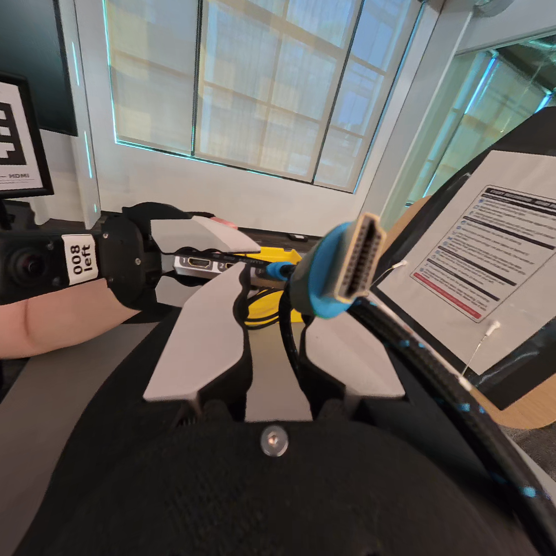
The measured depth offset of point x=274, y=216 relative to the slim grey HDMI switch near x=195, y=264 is 3.02 m.
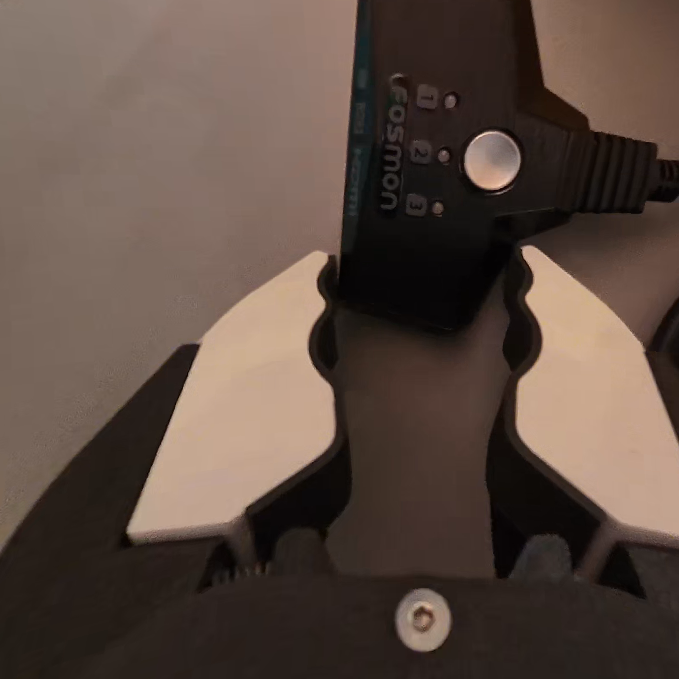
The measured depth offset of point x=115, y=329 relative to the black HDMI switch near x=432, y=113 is 0.05 m.
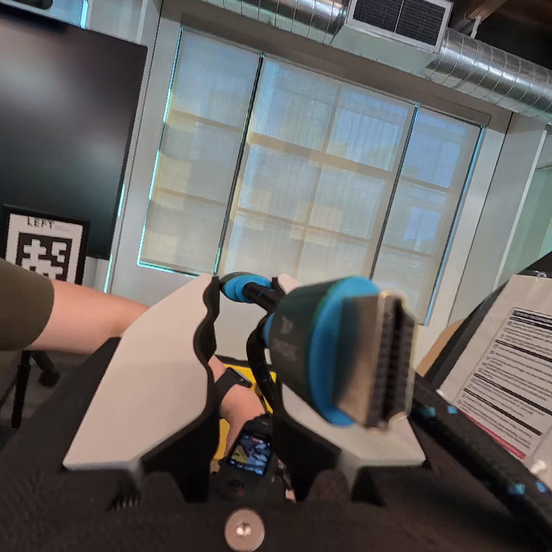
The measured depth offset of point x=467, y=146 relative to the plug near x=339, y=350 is 3.53 m.
